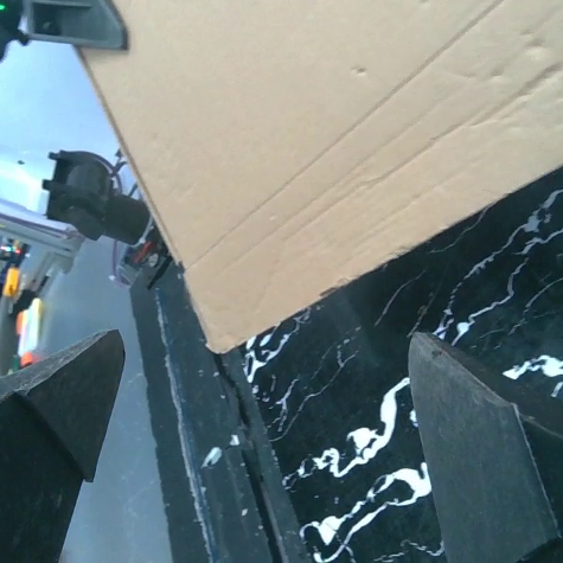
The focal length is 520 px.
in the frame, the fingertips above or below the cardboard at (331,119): Below.
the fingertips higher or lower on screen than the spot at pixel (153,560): Higher.
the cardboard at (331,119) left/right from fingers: Right by 1.1in.
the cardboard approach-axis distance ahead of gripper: 4.7in.
